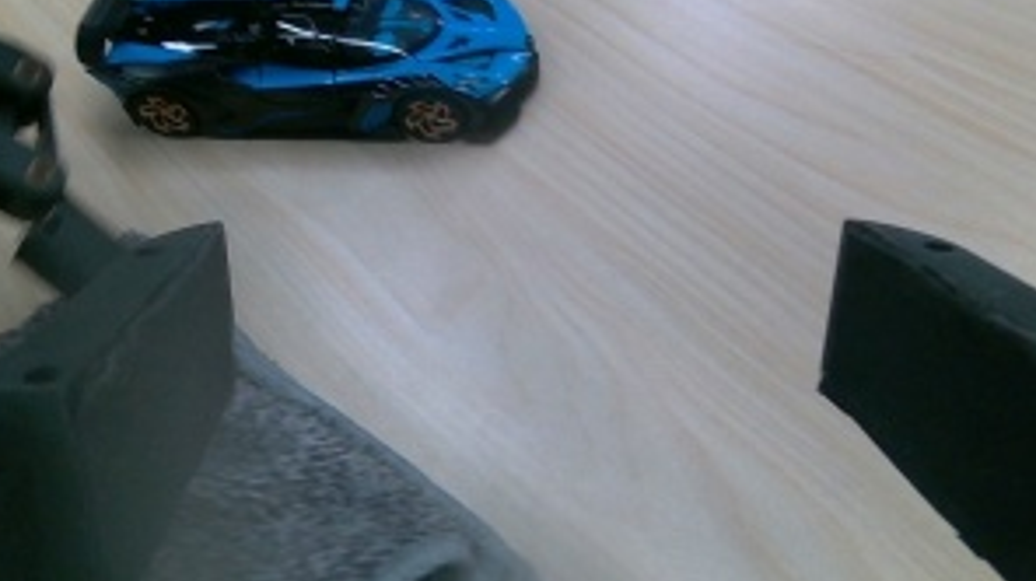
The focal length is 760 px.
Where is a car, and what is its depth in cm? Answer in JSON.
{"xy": [236, 50], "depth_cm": 24.6}
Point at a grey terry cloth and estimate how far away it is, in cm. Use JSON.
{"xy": [344, 544], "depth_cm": 16.1}
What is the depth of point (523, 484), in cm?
17.9
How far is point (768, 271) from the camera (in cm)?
21.1
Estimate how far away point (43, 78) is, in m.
0.157
